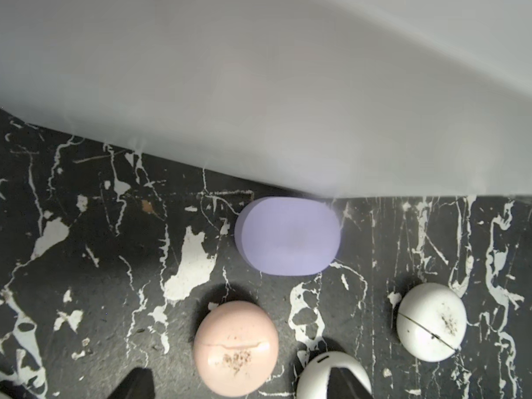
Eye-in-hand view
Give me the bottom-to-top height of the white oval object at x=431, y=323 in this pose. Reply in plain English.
The white oval object at x=431, y=323 stands 2.2 cm high.
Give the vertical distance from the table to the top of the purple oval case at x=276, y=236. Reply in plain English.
Measured up from the table, the highest point of the purple oval case at x=276, y=236 is at 2.7 cm.
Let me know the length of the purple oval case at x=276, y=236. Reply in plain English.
The maximum extent of the purple oval case at x=276, y=236 is roughly 6.1 cm.
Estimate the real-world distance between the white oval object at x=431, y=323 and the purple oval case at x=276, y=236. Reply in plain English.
The vector from the white oval object at x=431, y=323 to the purple oval case at x=276, y=236 has a length of 12.7 cm.
